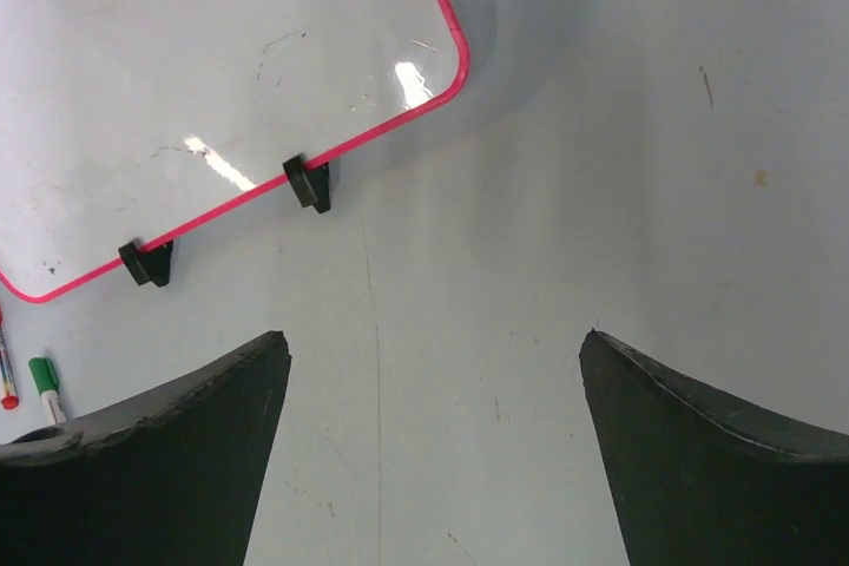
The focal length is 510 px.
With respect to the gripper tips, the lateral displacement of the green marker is 12.6 in left.
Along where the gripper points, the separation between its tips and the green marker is 4.8 in.
